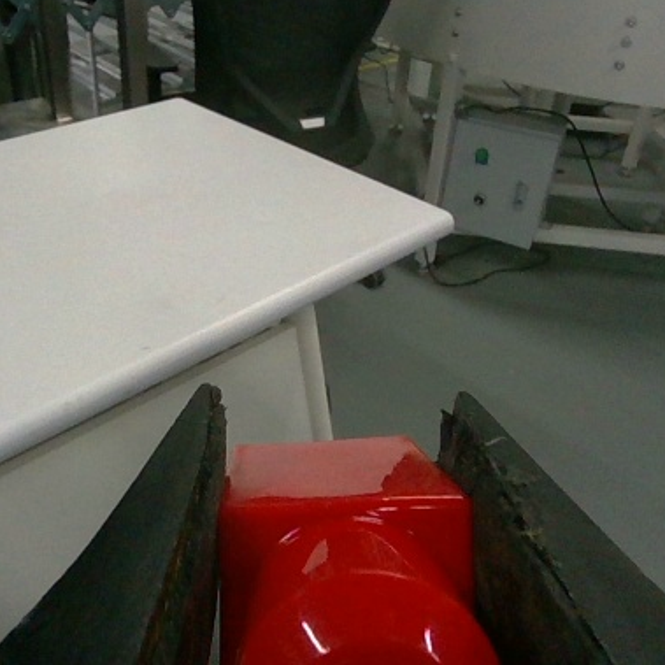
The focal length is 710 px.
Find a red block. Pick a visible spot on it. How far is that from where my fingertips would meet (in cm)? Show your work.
Where the fingertips would meet: at (321, 419), depth ≈ 10.1 cm
Red block: at (343, 527), depth ≈ 8.0 cm
Ahead = object depth - fingertip depth = 8.0 - 10.1 = -2.1 cm
Right of the fingertips ≈ 0.1 cm
Down from the fingertips ≈ 0.8 cm
Distance = √(ahead² + right² + down²) = √((-2.1)² + 0.1² + 0.8²) = 2.2 cm
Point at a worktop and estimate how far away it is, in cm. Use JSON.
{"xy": [4, 262], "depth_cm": 63.5}
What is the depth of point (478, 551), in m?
0.084
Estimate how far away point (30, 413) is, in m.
0.466
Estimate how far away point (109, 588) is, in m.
0.066
